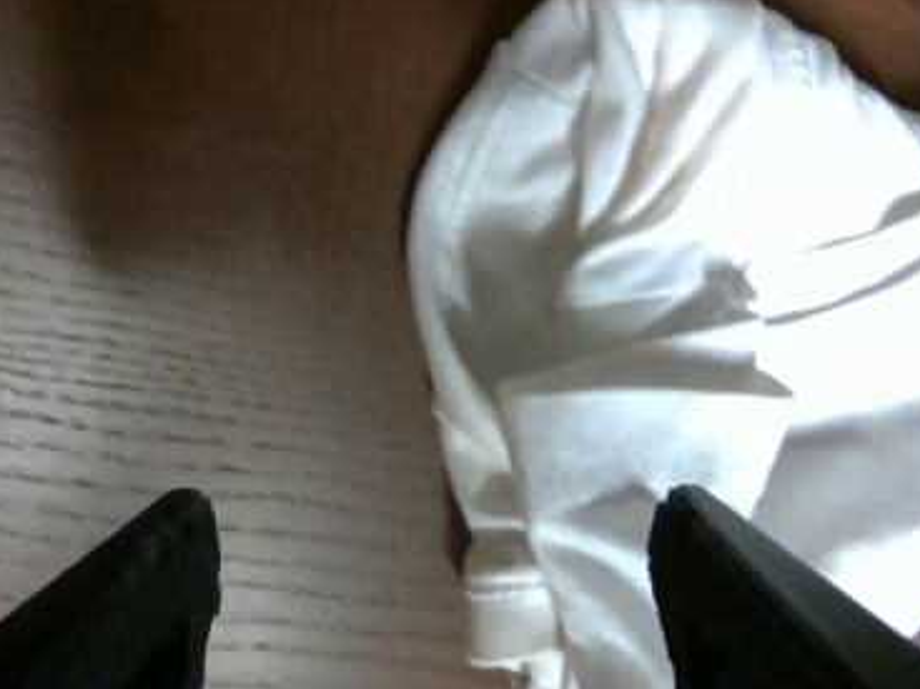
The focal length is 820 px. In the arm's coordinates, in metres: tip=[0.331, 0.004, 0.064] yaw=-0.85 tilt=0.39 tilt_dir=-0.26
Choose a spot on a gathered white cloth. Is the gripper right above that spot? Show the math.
Gathered white cloth: pixel (790, 294)
Spot straight below the gripper: (311, 324)
Error right in the image ≈ 0.093 m
Error up in the image ≈ 0.006 m
Image right, in the arm's axes = (cos(yaw), sin(yaw)) = (cos(-0.85), sin(-0.85)) = (0.660, -0.751)
Image up, in the arm's axes = (-sin(yaw), cos(yaw)) = (0.751, 0.660)
Move = error right × image right + error up × image up = 0.093 × (0.660, -0.751) + 0.006 × (0.751, 0.660) = (0.066, -0.066) m
New position = tip + move = (0.331, 0.004) + (0.066, -0.066) = (0.397, -0.062) m
Distance to move = √(0.066² + (-0.066)²) = 0.093 m
Lined up (within 0.02 m)? 0.093 ≥ 0.02, so no
